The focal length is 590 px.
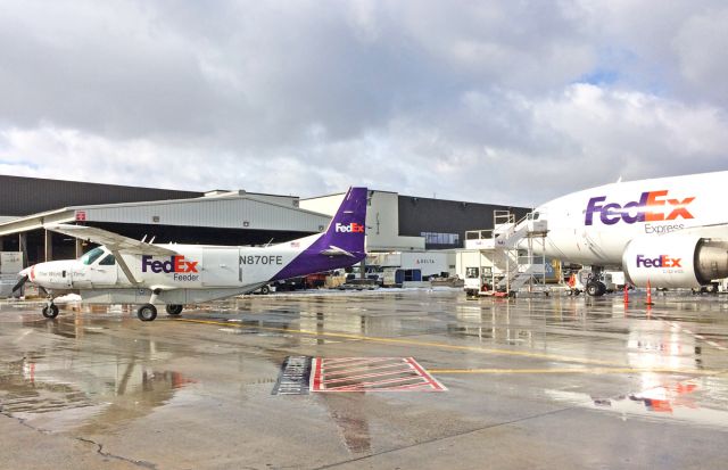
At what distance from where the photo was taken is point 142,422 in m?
6.95

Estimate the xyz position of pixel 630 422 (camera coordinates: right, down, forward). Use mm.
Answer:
(3041, 2139, 6676)

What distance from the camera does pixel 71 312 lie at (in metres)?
25.9

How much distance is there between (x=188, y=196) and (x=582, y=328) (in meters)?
58.5

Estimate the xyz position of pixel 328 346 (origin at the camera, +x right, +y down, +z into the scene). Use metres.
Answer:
(-0.84, 2.62, 13.79)

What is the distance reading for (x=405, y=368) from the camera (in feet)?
35.0

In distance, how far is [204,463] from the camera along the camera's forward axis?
545 centimetres

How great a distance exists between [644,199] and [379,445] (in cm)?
2301

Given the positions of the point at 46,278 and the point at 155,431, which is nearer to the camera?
the point at 155,431

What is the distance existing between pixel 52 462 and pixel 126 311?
2239 centimetres

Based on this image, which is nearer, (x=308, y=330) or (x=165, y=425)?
(x=165, y=425)

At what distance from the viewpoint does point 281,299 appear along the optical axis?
36.3 meters

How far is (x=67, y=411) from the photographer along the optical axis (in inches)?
296

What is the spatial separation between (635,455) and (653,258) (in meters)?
16.2

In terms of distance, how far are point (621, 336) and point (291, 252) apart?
12.9m

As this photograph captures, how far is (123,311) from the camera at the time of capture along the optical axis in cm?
2659

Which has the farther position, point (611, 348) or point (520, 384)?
point (611, 348)

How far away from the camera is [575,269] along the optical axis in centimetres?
5088

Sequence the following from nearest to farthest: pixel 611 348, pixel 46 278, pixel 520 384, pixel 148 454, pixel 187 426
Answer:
pixel 148 454, pixel 187 426, pixel 520 384, pixel 611 348, pixel 46 278

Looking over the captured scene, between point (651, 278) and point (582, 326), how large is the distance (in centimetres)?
394

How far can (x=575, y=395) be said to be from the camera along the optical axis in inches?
324

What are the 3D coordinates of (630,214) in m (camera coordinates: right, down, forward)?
(11.71, -0.90, 25.70)

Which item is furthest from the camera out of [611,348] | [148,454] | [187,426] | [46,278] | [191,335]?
[46,278]
